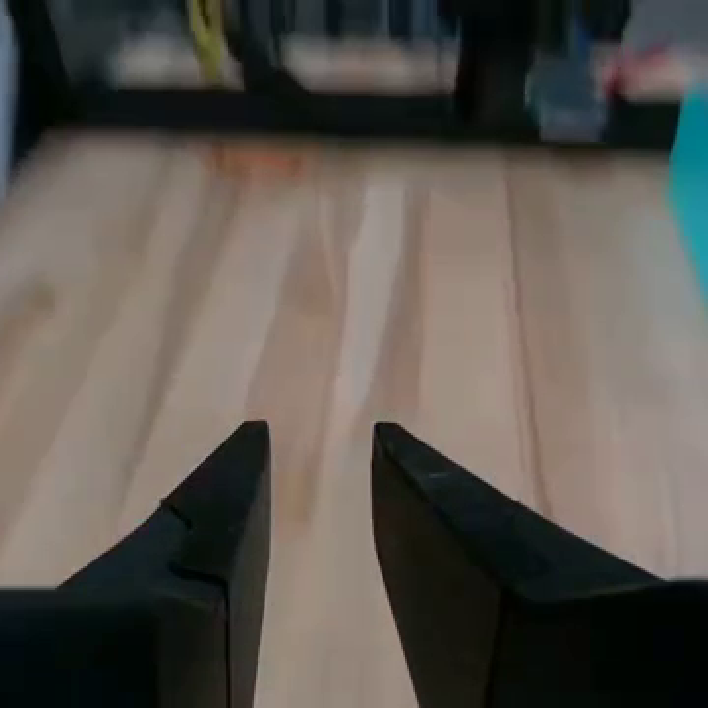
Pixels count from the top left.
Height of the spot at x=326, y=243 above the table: 0.0 cm.
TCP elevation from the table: 16.6 cm.
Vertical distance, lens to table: 25.8 cm.
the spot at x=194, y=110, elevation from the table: 1.6 cm.
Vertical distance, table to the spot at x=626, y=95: 2.6 cm.
